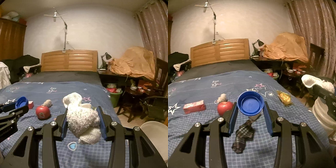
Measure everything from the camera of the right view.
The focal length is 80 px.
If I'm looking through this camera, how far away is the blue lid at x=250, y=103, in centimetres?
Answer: The camera is 11.7 centimetres from the blue lid at x=250, y=103.
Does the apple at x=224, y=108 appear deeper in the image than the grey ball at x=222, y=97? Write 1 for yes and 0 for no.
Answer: 0
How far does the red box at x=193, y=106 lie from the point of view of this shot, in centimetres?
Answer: It's about 31.9 centimetres away.
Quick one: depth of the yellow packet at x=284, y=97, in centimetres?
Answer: Roughly 37.3 centimetres.
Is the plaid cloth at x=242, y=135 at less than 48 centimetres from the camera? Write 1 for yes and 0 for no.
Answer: 1
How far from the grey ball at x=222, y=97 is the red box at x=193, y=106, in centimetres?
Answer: Estimated: 17.3 centimetres.
